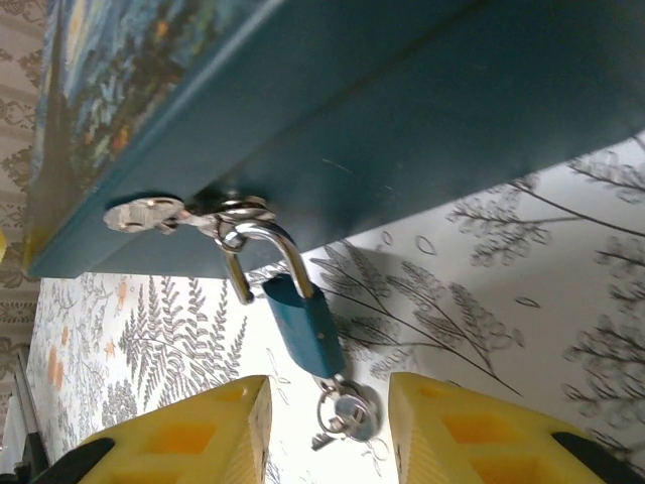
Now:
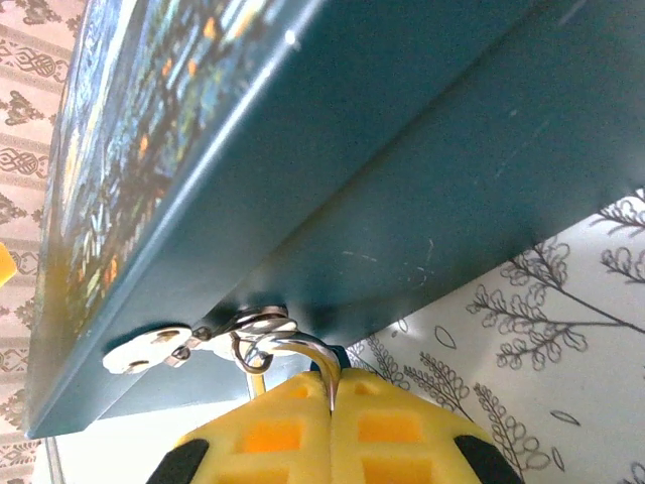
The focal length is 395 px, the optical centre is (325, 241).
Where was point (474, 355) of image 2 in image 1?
[451, 258]
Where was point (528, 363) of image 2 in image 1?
[499, 260]
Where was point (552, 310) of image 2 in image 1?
[523, 211]
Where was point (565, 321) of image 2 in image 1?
[534, 220]
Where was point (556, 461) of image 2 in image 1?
[517, 339]
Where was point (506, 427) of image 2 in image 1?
[476, 317]
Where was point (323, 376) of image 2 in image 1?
moved
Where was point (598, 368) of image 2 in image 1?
[558, 257]
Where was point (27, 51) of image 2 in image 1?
out of view
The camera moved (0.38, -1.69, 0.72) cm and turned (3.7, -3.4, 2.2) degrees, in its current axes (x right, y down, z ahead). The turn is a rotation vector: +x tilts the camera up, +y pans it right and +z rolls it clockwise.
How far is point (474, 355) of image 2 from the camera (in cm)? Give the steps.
Match in image 1: (451, 258)
Lens distortion: small
With the camera's turn undone = (451, 258) rotated by (-3.7, 3.4, -2.2) degrees = (479, 279)
Disparity in y = 279 - 355 = -76 px
Pixels from centre = 279 - 241 = 38 px
Depth = (focal length × move down - pixels from centre × move ahead) / disparity = (395 × (-1.69) - 38 × 0.72) / (-76) = (-667.55 - 27.36) / (-76) = -694.91 / (-76) = 9.1 cm
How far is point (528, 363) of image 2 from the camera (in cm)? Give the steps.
Match in image 1: (499, 260)
Lens distortion: small
With the camera's turn undone = (499, 260) rotated by (-3.7, 3.4, -2.2) degrees = (530, 279)
Disparity in y = 279 - 363 = -84 px
Pixels from centre = 279 - 241 = 38 px
Depth = (focal length × move down - pixels from centre × move ahead) / disparity = (395 × (-1.69) - 38 × 0.72) / (-84) = (-667.55 - 27.36) / (-84) = -694.91 / (-84) = 8.3 cm
